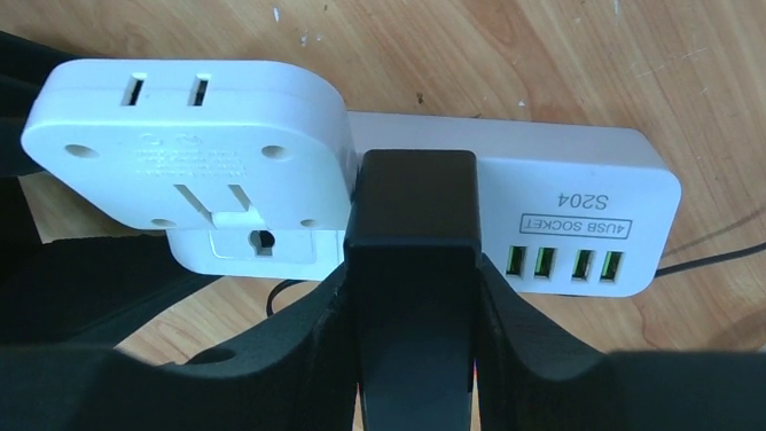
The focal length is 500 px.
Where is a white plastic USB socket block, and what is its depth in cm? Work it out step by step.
Location: (186, 142)
Edges: (22, 143), (350, 146)
Size in pixels = sqrt((350 - 22)^2 + (146 - 143)^2) = 328 px
True size ≈ 6.5 cm
Distance = focal length * true size / size in pixels = 500 * 6.5 / 328 = 9.9 cm
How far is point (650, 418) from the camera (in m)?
0.032
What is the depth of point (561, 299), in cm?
20.6
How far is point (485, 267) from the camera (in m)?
0.127
